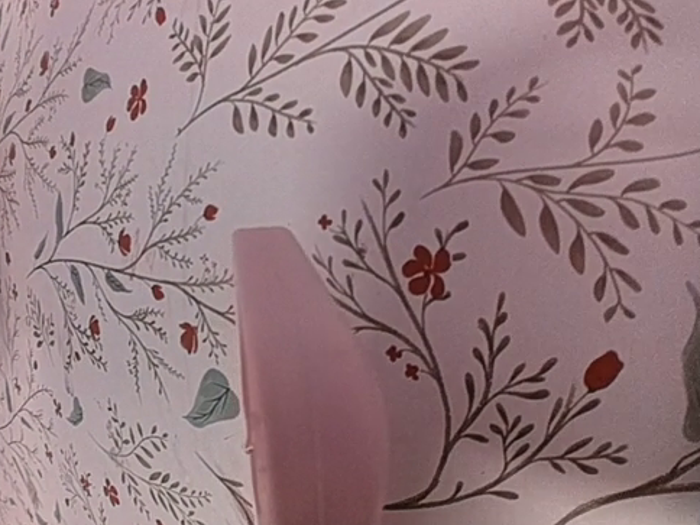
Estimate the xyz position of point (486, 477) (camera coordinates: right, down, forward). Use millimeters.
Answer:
(35, 52, 111)

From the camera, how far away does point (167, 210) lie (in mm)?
174

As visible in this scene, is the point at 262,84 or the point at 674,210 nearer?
the point at 674,210

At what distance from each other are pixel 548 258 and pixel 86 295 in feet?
0.684

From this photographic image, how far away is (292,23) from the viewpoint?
13.6cm

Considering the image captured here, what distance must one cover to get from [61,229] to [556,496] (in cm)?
25.1

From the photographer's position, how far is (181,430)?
0.179 metres

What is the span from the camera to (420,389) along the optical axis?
0.396ft

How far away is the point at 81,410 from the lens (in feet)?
0.763

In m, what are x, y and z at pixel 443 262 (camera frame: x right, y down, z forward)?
(0.022, 0.000, 0.116)

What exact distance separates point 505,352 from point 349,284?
4.5cm

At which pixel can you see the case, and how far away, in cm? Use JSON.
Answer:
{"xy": [305, 420], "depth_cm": 4.3}

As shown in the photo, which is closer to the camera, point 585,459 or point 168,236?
point 585,459

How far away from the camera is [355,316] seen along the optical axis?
13.1 cm

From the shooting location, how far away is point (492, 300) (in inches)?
4.30

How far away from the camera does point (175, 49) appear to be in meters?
0.168

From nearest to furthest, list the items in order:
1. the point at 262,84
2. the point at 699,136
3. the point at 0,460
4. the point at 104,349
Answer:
1. the point at 699,136
2. the point at 262,84
3. the point at 104,349
4. the point at 0,460

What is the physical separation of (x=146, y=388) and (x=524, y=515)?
0.508 ft
